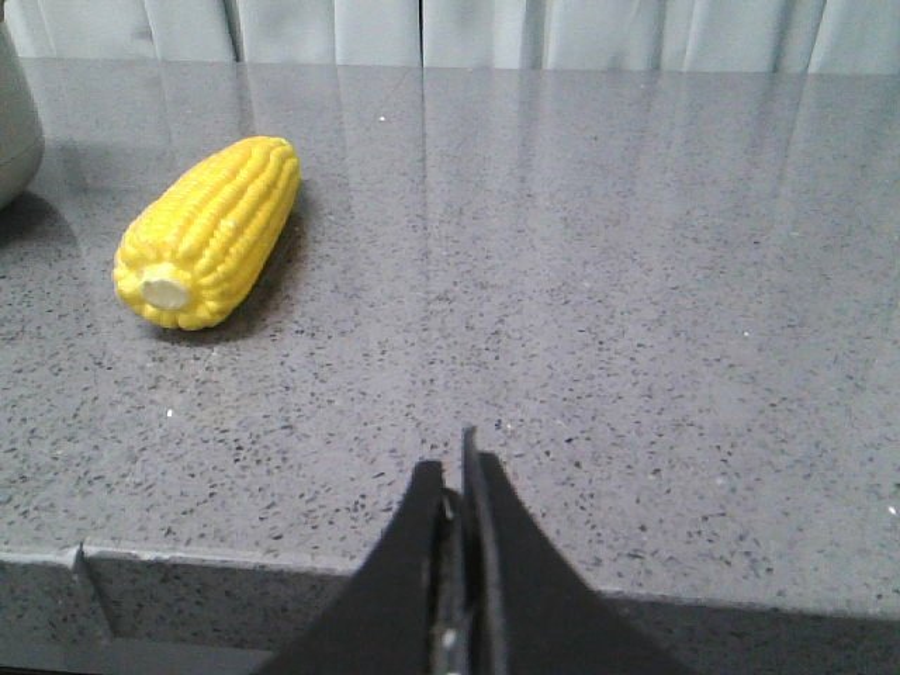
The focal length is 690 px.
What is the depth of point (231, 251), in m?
0.268
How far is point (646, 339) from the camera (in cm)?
27.9
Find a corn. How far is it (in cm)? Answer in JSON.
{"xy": [191, 256], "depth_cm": 25.7}
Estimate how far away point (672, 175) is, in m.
0.443
